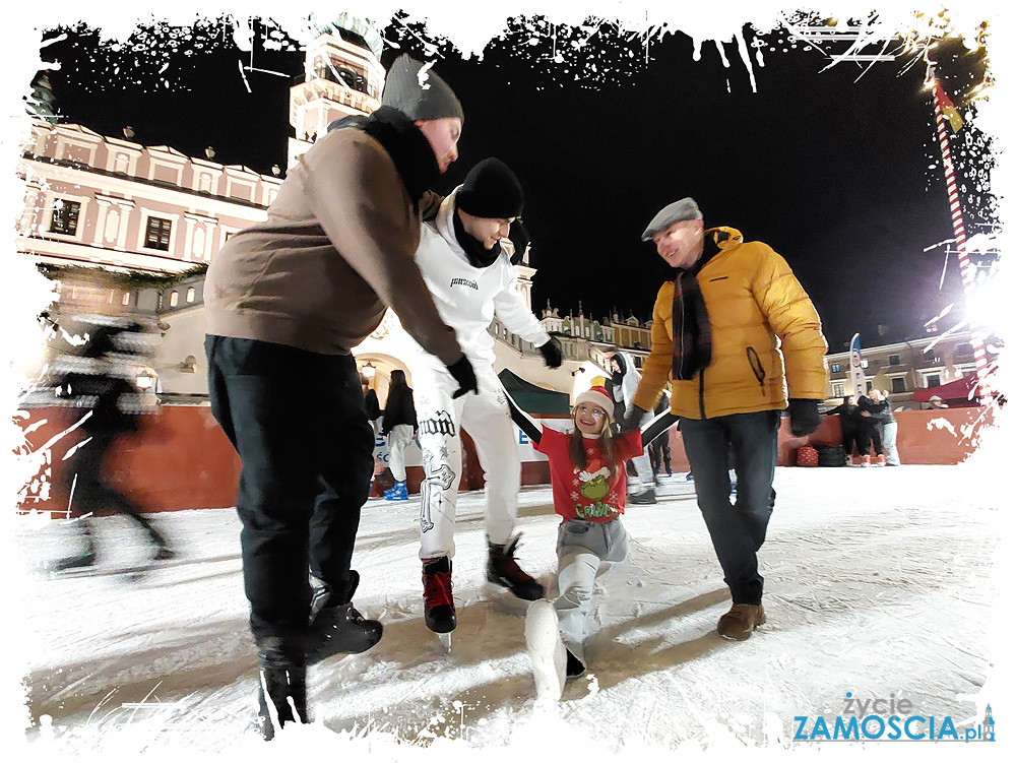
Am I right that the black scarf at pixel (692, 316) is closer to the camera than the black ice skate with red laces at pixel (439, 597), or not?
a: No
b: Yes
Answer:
a
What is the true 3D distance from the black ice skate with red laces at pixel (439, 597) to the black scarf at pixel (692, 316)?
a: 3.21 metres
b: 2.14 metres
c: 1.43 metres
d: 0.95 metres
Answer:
c
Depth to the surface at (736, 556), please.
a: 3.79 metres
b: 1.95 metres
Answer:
b
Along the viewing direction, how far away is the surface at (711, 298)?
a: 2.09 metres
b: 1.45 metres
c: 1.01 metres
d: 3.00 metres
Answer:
a
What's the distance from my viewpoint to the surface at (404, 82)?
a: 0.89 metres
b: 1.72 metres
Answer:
b
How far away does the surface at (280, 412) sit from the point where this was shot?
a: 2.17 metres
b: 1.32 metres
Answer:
b
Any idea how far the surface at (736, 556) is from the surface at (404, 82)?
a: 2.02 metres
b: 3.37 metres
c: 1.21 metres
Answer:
a
